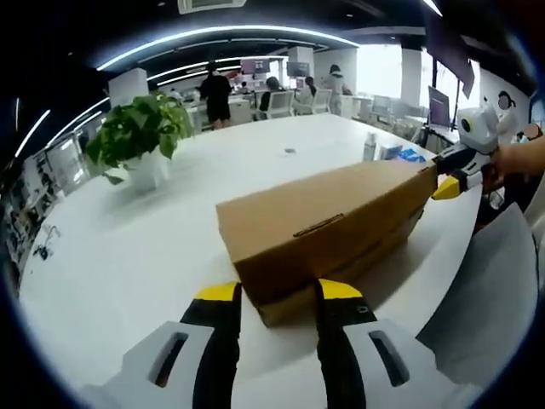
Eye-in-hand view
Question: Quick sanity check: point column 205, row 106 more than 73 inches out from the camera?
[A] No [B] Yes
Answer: B

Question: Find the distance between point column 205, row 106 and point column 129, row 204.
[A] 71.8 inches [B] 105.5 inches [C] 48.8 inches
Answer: B

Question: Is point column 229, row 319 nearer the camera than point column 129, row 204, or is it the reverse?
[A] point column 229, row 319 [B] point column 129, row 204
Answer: A

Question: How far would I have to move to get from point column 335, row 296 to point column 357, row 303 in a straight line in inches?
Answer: 0.5 inches

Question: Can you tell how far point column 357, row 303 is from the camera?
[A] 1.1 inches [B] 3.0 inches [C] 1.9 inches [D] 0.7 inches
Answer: B

